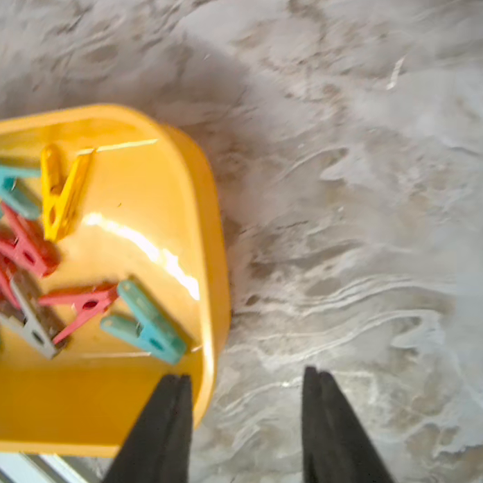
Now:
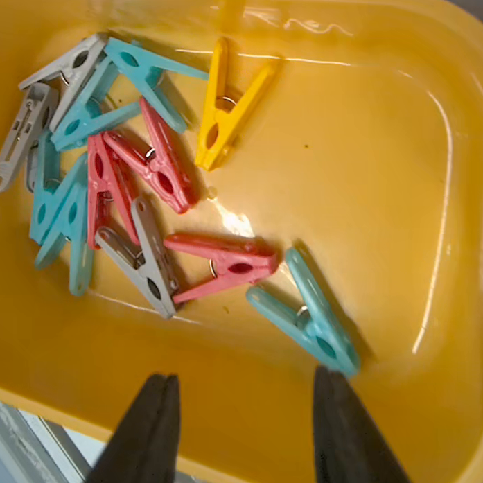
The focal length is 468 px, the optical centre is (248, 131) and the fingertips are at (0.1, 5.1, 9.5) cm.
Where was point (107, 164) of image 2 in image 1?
out of view
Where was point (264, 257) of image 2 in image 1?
[105, 291]
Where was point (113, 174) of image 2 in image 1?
out of view
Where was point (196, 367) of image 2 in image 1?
[77, 386]
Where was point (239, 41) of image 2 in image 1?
[61, 143]
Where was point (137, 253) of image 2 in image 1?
[22, 315]
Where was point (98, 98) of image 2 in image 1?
out of view
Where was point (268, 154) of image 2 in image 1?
[97, 217]
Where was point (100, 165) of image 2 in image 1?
out of view
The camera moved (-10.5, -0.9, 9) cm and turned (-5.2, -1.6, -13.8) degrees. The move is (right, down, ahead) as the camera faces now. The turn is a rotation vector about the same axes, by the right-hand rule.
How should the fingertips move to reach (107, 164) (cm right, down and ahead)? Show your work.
Match in image 1: out of view, so can't triangulate
Depth by eye ≈ 23.1 cm
Right of the camera = (x - centre x) * depth / focal length = (107 - 248) * 23.1 / 468 = -7.0 cm
Down from the camera = (y - centre y) * depth / focal length = (164 - 131) * 23.1 / 468 = 1.6 cm
From the fingertips = (right, down, depth) - fingertips = (-7.0, 1.6, 23.1) - (0.1, 5.1, 9.5) = (-7.1, -3.5, 13.6) cm
If I closed now, would that point be between the fingertips? no
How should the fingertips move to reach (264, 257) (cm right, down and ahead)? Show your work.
Match in image 1: (105, 291)
Lens distortion: small
With the camera's turn undone = (105, 291) rotated by (5.2, 1.6, 13.8) degrees = (94, 209)
Disparity in x = 94 - 264 = -170 px
Pixels from centre = 94 - 248 = -154 px
Depth = (focal length * move right - pixels from centre * move ahead) / disparity = (468 * (-10.5) - (-154) * 9) / (-170) = (-4914 - (-1386)) / (-170) = -3528 / (-170) = 20.8 cm
Right of the camera ≈ 0.7 cm
Down from the camera ≈ 5.2 cm
From the fingertips = (right, down, depth) - fingertips = (0.7, 5.2, 20.8) - (0.1, 5.1, 9.5) = (0.6, 0.1, 11.3) cm
If I closed now, would that point be between the fingertips? no
